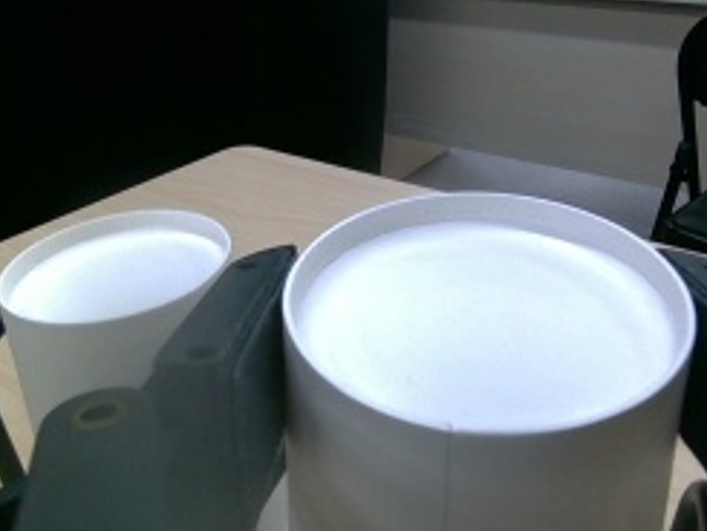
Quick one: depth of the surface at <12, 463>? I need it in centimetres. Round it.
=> Maybe 19 centimetres.
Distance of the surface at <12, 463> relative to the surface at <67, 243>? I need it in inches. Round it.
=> Around 3 inches, point to point.
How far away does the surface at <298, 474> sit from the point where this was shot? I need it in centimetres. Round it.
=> Maybe 9 centimetres.
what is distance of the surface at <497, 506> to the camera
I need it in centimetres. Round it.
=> 7 centimetres.
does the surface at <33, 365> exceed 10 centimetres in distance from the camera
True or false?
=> true
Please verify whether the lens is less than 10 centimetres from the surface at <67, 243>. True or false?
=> false
